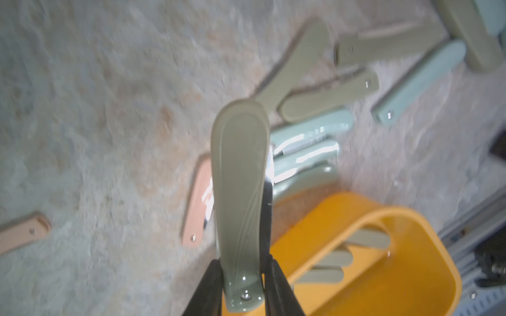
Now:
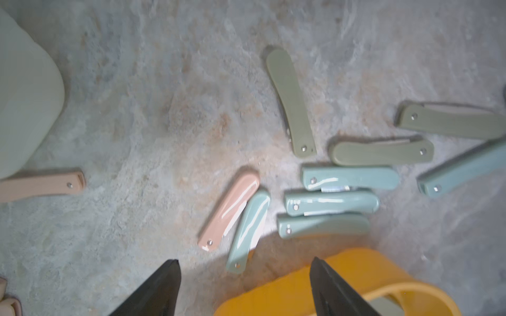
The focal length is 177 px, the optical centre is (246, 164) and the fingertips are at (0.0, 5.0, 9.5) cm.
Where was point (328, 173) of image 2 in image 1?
[285, 133]
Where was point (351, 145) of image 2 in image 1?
[298, 99]
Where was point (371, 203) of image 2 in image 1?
[334, 149]
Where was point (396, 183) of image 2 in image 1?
[352, 122]
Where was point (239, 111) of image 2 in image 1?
[178, 100]
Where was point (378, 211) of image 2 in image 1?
[342, 154]
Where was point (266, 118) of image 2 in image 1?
[208, 98]
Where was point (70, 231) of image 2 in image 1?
[54, 275]
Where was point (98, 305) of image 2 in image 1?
out of view
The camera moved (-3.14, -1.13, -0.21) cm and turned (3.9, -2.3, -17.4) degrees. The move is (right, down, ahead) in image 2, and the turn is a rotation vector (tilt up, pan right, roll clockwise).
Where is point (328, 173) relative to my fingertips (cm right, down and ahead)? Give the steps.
Match in image 1: (285, 133)
Lens distortion: small
Corrected for the turn = (285, 133) rotated by (-3.9, 2.3, 17.4) degrees = (298, 159)
Shift in x = 298 - 328 = -30 px
Pixels from centre = 298 - 246 = 52 px
Depth = (focal length * move right - pixels from centre * move ahead) / shift = (177 * (-3.14) - 52 * (-0.21)) / (-30) = (-555.78 - (-10.92)) / (-30) = -544.86 / (-30) = 18.2 cm
Right of the camera = (x - centre x) * depth / focal length = (328 - 246) * 18.2 / 177 = 8.4 cm
Down from the camera = (y - centre y) * depth / focal length = (173 - 164) * 18.2 / 177 = 0.9 cm
From the fingertips = (right, down, depth) - fingertips = (8.4, 0.9, 18.2) - (0.0, 5.0, 9.5) = (8.4, -4.1, 8.7) cm
Would closing now pinch that exact spot? no
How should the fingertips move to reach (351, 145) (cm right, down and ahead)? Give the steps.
Match in image 1: (298, 99)
Lens distortion: small
Corrected for the turn = (298, 99) rotated by (-3.9, 2.3, 17.4) degrees = (320, 131)
Shift in x = 320 - 351 = -31 px
Pixels from centre = 320 - 246 = 74 px
Depth = (focal length * move right - pixels from centre * move ahead) / shift = (177 * (-3.14) - 74 * (-0.21)) / (-31) = (-555.78 - (-15.54)) / (-31) = -540.24 / (-31) = 17.4 cm
Right of the camera = (x - centre x) * depth / focal length = (351 - 246) * 17.4 / 177 = 10.3 cm
Down from the camera = (y - centre y) * depth / focal length = (145 - 164) * 17.4 / 177 = -1.9 cm
From the fingertips = (right, down, depth) - fingertips = (10.3, -1.9, 17.4) - (0.0, 5.0, 9.5) = (10.3, -6.9, 7.9) cm
Would closing now pinch that exact spot? no
